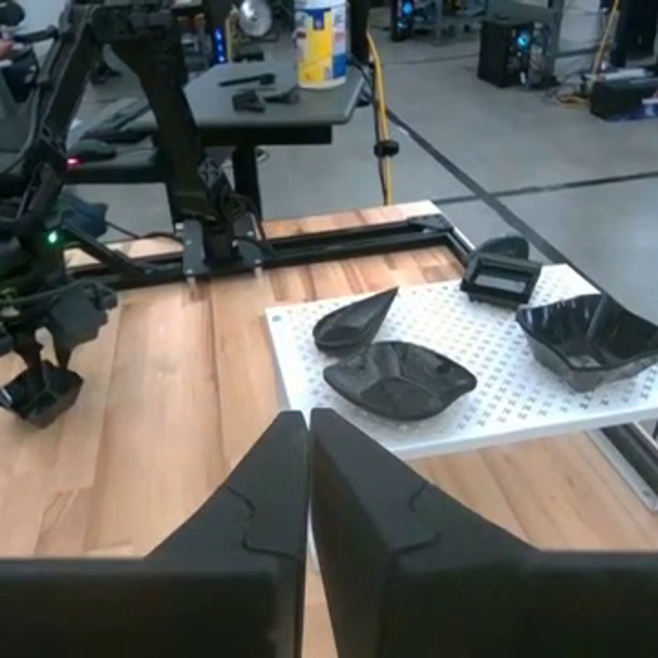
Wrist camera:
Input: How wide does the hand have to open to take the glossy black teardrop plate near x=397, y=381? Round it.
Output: about 3in
